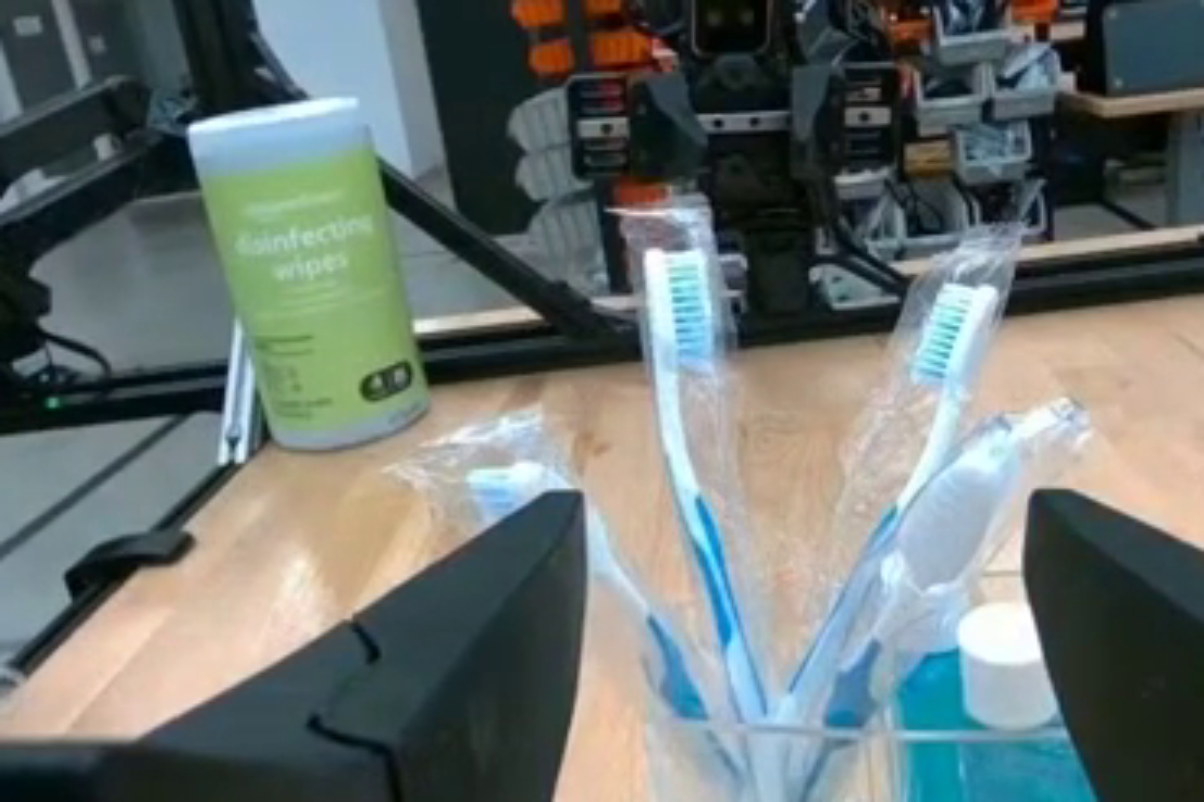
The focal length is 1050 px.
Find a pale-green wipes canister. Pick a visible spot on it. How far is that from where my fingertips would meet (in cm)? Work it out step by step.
Where the fingertips would meet: at (805, 528), depth ~ 10.9 cm
Pale-green wipes canister: at (288, 161), depth ~ 61.3 cm
Ahead = object depth - fingertip depth = 61.3 - 10.9 = 50.4 cm
Right of the fingertips ~ -25.3 cm
Down from the fingertips ~ -12.8 cm
Distance = sqrt(ahead**2 + right**2 + down**2) = sqrt(50.4**2 + (-25.3)**2 + (-12.8)**2) = 57.8 cm
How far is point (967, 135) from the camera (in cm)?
227.4
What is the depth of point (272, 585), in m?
0.511
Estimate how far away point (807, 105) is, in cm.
54.6
